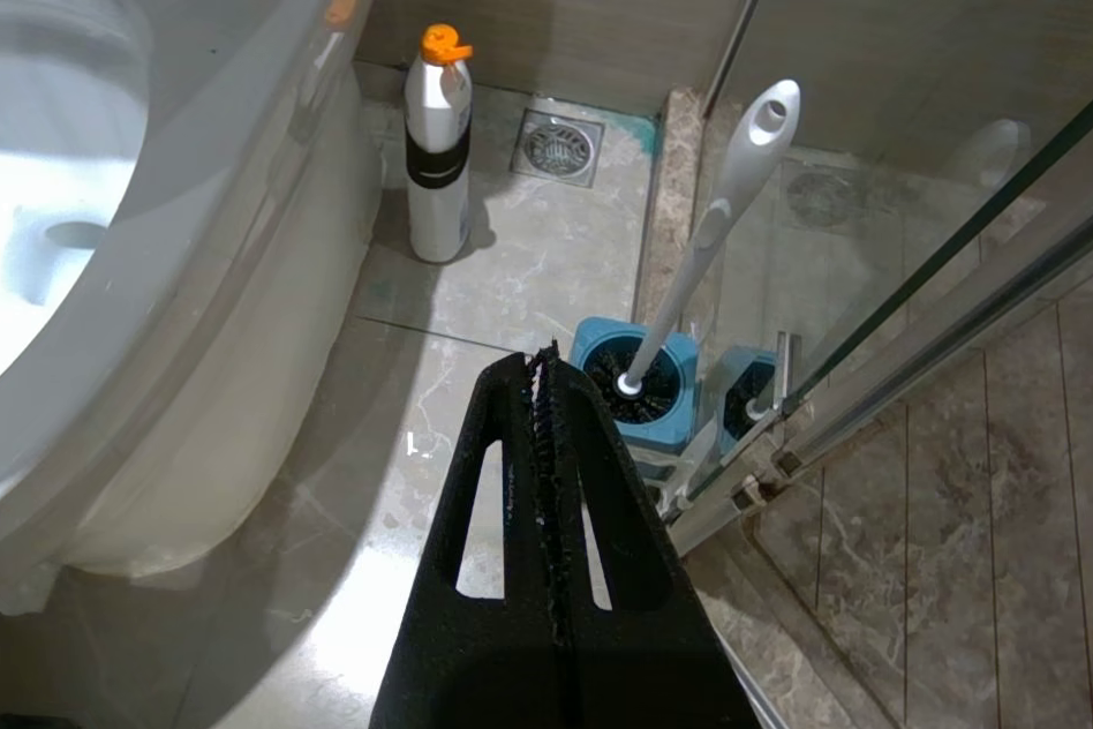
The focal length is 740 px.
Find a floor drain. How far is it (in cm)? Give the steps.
Pixel: (558, 147)
Opposite edges: (517, 139), (598, 157)
Size in pixels = √((598 − 517)² + (157 − 139)²) = 83 px
Real size ≈ 9.9 cm
Distance from the camera = focal length × real size ÷ size in pixels = 740 × 9.9 ÷ 83 = 88.3 cm
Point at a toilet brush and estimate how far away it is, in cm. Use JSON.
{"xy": [715, 225], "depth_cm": 41.1}
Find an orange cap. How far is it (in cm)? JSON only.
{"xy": [442, 46], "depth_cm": 59.1}
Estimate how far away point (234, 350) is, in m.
0.552
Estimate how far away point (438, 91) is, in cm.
61.5
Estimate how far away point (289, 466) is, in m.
0.727
